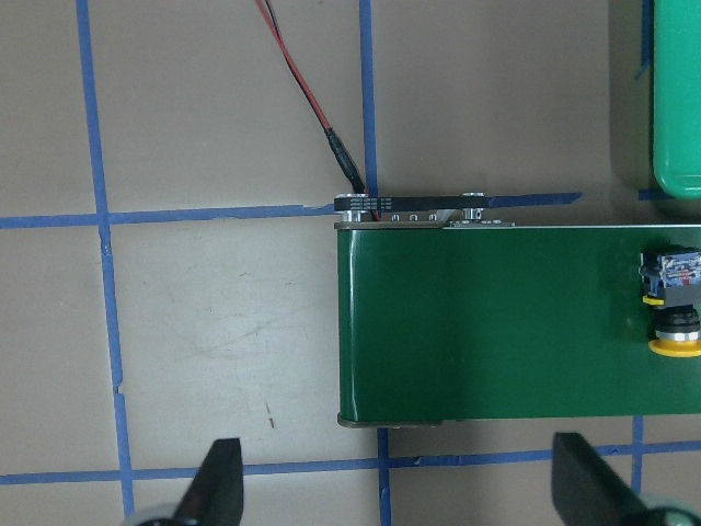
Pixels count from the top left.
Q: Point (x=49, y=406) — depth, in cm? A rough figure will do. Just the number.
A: 46
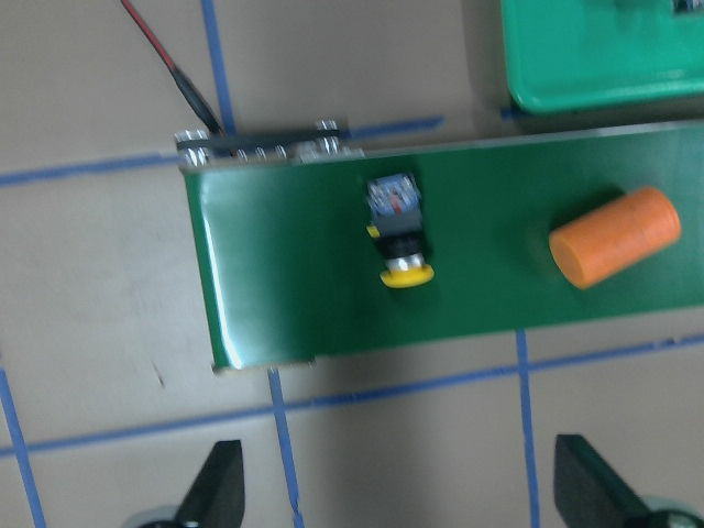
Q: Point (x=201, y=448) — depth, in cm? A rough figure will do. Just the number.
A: 48
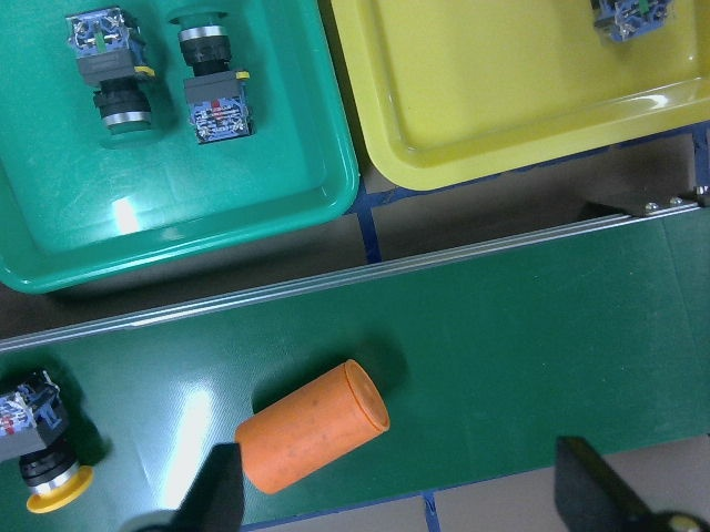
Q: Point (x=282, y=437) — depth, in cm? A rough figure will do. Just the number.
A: 29
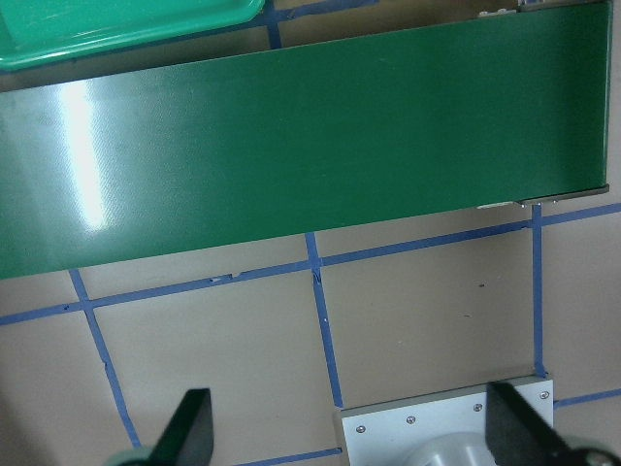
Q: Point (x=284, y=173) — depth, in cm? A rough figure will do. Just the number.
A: 37
